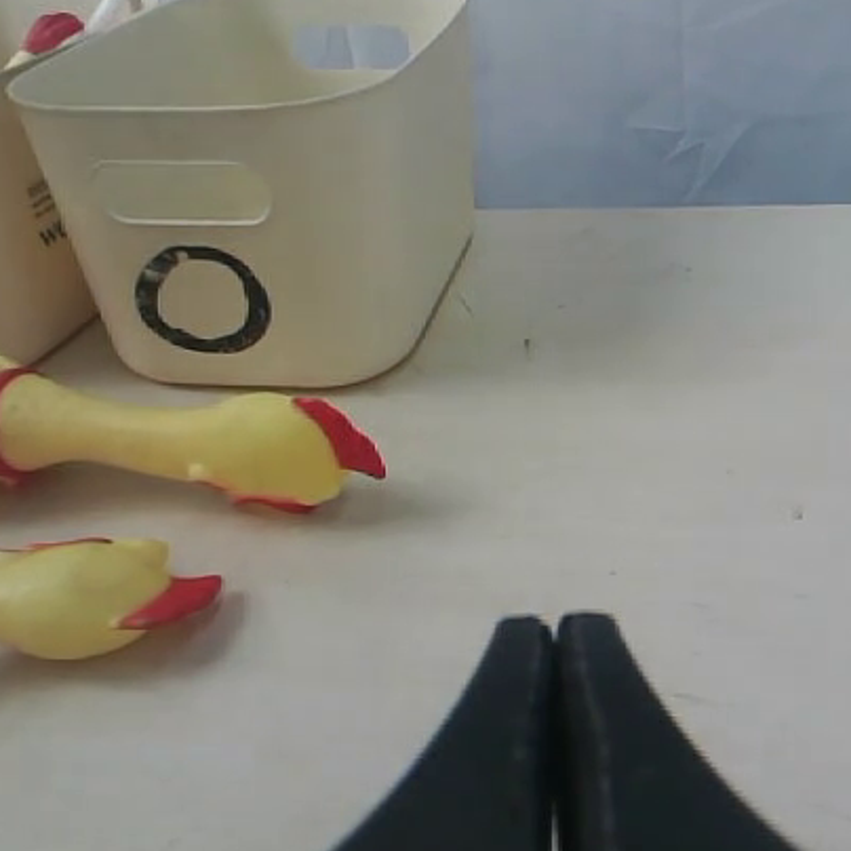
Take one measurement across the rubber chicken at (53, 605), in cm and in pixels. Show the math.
Actual span ≈ 3.8 cm
Opposite edges: (53, 544), (53, 658)
Span in pixels = 658 − 544 = 114 px
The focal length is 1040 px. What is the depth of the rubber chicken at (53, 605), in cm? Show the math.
Distance = focal length × actual span ÷ span in pixels = 1040 × 3.8 ÷ 114 = 34.7 cm
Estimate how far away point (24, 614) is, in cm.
34.1
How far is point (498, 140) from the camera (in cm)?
81.3
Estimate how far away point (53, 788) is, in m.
0.32
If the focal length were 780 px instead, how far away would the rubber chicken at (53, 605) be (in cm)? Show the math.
Distance = focal length × actual span ÷ span in pixels = 780 × 3.8 ÷ 114 = 26.0 cm
